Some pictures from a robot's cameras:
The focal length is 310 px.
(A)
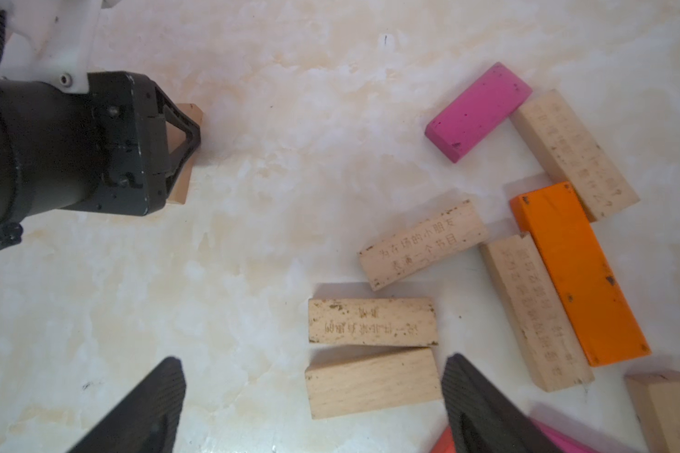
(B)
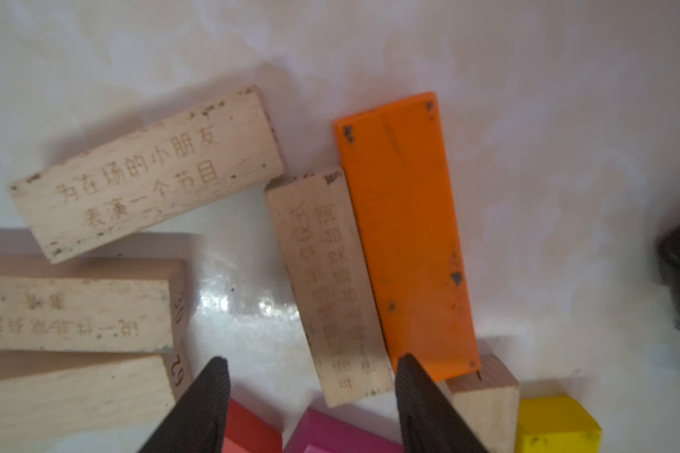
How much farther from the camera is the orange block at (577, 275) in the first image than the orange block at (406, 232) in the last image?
75 millimetres
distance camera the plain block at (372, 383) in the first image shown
178 millimetres
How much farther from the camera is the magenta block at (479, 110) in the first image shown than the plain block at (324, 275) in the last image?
102 millimetres
